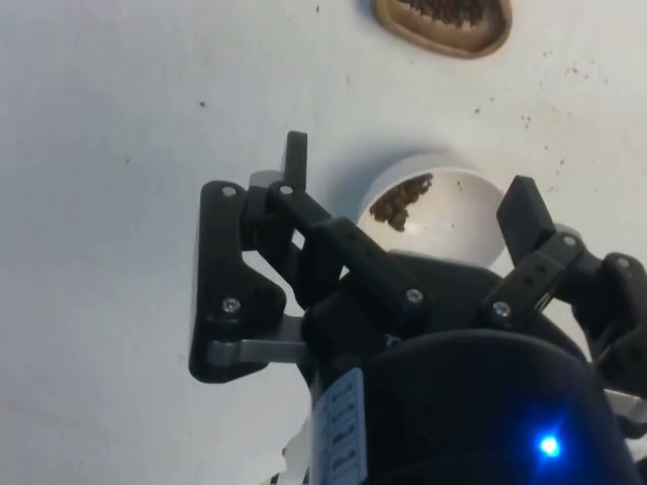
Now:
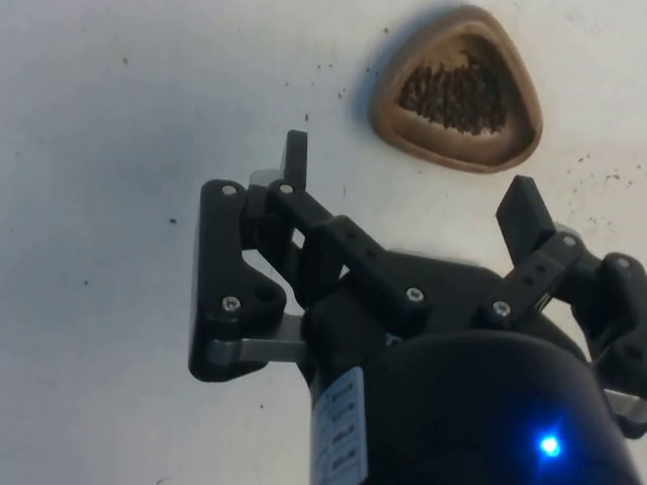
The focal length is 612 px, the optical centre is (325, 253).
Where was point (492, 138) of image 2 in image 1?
[472, 31]
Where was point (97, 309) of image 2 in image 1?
[137, 188]
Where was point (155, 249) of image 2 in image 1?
[187, 131]
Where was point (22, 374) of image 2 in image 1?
[70, 250]
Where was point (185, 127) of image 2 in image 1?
[216, 18]
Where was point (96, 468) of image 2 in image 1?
[129, 345]
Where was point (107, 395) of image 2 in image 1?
[142, 272]
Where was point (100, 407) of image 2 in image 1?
[135, 284]
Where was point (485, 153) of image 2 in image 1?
[466, 41]
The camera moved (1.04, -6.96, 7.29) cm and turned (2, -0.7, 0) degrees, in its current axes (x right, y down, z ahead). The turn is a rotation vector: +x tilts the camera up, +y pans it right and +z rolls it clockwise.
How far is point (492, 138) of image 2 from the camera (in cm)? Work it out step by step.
Match in image 1: (472, 31)
Lens distortion: small
Without the rotation = (472, 31) rotated by (-2, 0.7, 0) degrees = (478, 54)
Parallax in y = 54 - 138 = -84 px
Pixels from centre = 54 - 253 = -199 px
Depth = (focal length * move down - pixels from centre * move ahead) / parallax = (612 * (-6.96) - (-199) * 7.29) / (-84) = (-4259.52 - (-1450.71)) / (-84) = -2808.81 / (-84) = 33.4 cm
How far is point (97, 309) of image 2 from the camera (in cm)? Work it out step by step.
Match in image 1: (137, 188)
Lens distortion: small
Without the rotation = (137, 188) rotated by (-2, 0.7, 0) degrees = (146, 210)
Parallax in y = 210 - 309 = -99 px
Pixels from centre = 210 - 253 = -43 px
Depth = (focal length * move down - pixels from centre * move ahead) / parallax = (612 * (-6.96) - (-43) * 7.29) / (-99) = (-4259.52 - (-313.47)) / (-99) = -3946.05 / (-99) = 39.9 cm
